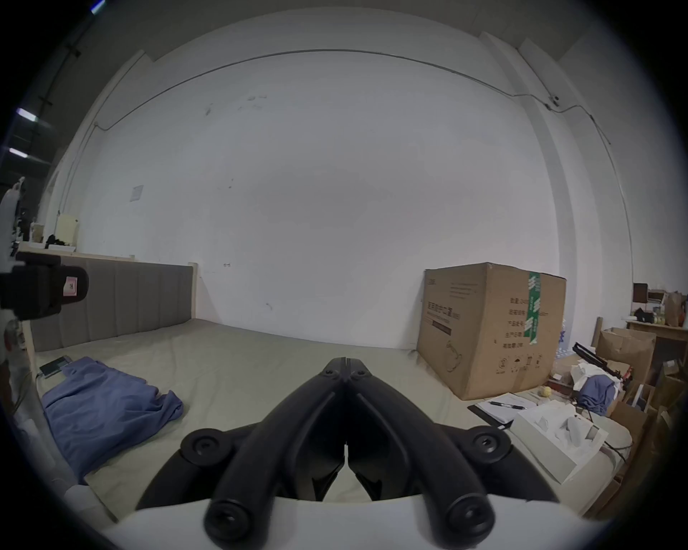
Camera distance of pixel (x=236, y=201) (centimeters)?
It's 122.1 cm away.
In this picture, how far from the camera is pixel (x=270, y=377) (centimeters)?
64.3 cm, roughly.
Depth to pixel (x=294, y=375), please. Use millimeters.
Somewhere near 690 mm.
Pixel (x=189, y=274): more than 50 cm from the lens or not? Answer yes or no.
Yes
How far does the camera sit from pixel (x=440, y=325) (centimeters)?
About 88.2 cm from the camera.
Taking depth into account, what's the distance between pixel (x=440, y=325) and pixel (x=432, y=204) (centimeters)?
Around 77.6 cm.
